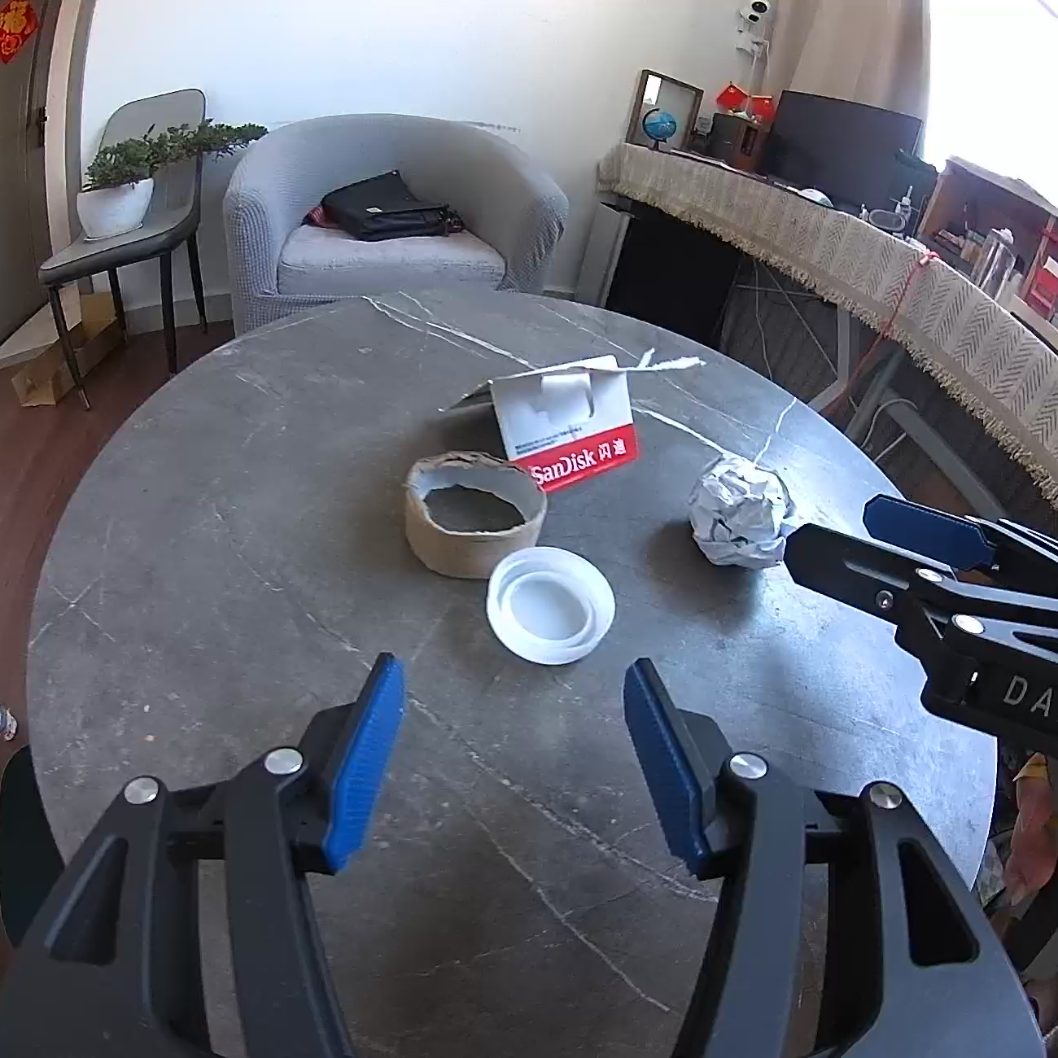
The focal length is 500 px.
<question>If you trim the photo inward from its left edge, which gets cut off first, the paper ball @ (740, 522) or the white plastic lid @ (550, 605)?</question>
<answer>The white plastic lid</answer>
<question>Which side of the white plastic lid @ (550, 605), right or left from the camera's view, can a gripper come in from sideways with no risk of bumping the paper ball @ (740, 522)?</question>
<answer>Left</answer>
